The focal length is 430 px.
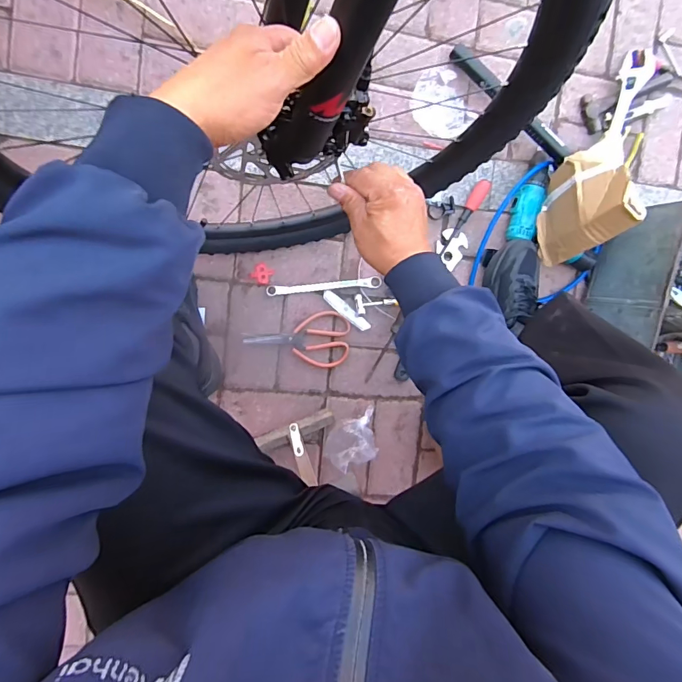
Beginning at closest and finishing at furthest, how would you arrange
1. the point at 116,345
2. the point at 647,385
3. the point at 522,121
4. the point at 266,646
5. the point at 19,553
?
the point at 19,553
the point at 266,646
the point at 116,345
the point at 647,385
the point at 522,121

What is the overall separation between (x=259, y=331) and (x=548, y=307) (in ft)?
1.626

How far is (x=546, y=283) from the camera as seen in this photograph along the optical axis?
2.917 ft

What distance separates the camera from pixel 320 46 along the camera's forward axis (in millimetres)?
278

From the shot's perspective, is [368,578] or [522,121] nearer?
[368,578]

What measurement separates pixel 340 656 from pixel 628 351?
42.0 centimetres

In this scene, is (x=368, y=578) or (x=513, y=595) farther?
(x=513, y=595)

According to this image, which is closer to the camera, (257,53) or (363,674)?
(363,674)

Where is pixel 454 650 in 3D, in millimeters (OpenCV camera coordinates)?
(63, 170, 250)

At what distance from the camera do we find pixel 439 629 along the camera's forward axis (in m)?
0.262

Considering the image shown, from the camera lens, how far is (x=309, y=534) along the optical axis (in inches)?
11.61

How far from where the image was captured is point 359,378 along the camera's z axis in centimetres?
85.4

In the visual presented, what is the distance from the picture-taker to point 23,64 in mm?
664

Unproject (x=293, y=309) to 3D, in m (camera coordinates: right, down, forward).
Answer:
(-0.090, -0.065, 0.816)

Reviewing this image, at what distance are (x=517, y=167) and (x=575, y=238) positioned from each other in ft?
0.678

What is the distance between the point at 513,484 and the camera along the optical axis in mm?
333

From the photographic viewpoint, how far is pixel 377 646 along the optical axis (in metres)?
0.250

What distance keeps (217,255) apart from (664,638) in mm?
727

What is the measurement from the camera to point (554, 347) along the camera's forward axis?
1.799ft

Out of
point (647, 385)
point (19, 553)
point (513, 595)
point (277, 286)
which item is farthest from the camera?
point (277, 286)

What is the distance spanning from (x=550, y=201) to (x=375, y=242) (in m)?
0.532

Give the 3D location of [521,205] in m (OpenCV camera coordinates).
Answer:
(0.354, -0.270, 0.815)

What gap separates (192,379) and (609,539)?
34.3 cm
